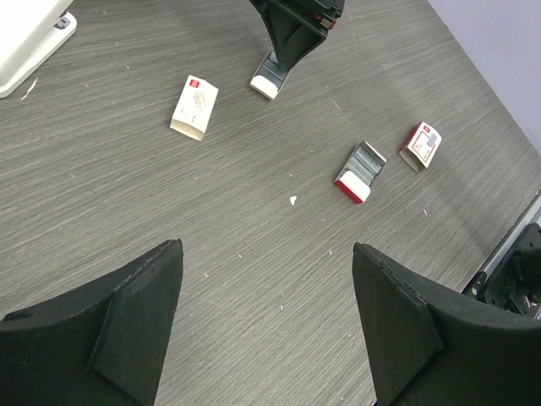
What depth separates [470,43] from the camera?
657mm

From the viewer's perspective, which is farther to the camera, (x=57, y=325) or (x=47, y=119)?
(x=47, y=119)

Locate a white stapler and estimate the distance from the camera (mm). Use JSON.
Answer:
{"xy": [11, 43], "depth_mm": 257}

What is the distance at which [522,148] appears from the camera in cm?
61.6

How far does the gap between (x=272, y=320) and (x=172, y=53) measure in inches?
10.68

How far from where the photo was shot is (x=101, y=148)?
11.65 inches

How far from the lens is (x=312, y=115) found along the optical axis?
0.417 meters

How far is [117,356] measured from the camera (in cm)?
8.6

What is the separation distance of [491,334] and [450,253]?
422 mm

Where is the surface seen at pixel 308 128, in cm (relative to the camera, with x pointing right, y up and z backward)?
(4.3, 8.3, -40.7)

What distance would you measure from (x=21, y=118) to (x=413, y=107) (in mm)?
463

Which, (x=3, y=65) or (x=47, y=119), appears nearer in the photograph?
(x=3, y=65)

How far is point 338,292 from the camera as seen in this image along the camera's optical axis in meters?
0.343

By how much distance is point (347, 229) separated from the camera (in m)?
0.377

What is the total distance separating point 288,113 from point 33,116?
23.8 centimetres

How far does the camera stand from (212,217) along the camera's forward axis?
0.316 meters

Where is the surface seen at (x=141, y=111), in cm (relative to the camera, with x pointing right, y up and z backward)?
(-11.4, 8.1, -32.4)

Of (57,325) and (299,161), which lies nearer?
(57,325)
